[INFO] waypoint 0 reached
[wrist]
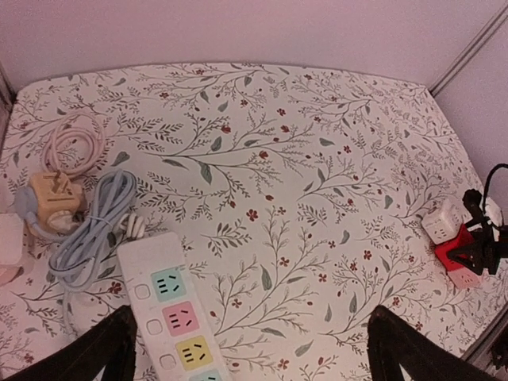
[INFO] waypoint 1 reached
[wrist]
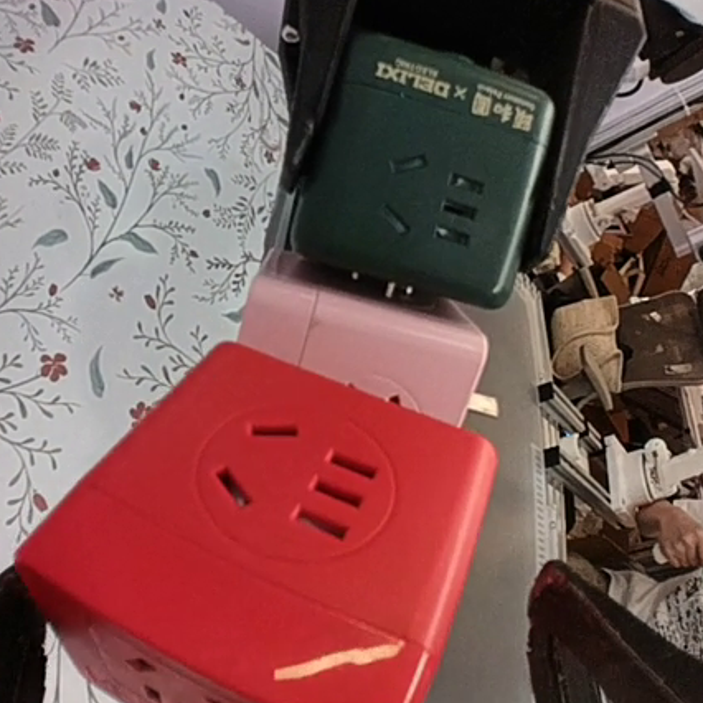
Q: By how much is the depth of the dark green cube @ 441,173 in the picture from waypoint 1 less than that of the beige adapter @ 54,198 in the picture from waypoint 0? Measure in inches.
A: 5.1
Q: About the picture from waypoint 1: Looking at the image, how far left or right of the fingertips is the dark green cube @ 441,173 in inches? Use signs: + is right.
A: +1.4
